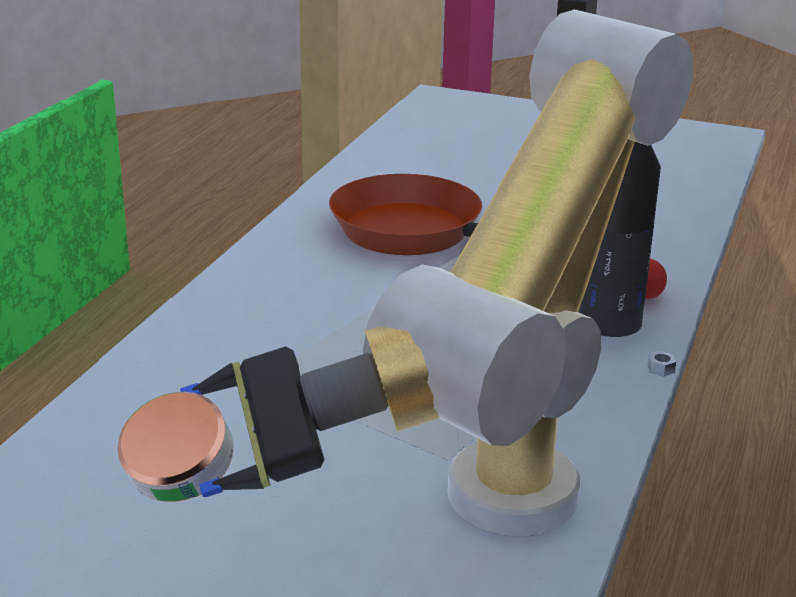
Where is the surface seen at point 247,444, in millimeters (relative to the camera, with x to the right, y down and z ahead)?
(-176, 170, 1492)

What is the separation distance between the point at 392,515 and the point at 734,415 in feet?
5.337

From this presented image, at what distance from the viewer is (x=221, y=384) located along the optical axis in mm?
1030

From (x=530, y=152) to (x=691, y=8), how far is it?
4.608 meters

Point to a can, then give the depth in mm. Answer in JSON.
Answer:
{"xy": [175, 446], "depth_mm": 980}

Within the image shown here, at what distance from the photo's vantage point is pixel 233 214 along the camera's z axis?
147.04 inches

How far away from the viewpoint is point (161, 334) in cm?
171.8

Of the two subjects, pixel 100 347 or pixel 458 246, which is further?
pixel 100 347

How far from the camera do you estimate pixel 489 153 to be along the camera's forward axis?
7.629 ft

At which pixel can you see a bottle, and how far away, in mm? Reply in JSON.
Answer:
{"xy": [625, 250], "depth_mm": 1669}

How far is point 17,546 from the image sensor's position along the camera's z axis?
1321 mm

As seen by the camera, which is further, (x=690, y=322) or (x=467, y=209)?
(x=467, y=209)

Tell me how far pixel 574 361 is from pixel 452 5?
2710 millimetres

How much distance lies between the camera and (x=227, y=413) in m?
1.550

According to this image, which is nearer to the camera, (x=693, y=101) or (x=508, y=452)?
(x=508, y=452)

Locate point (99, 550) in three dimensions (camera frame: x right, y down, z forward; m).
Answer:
(-0.308, 0.260, 1.318)

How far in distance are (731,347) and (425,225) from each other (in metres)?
1.320

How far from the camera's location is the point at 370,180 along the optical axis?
2099mm

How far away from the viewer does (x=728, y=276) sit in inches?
134.99
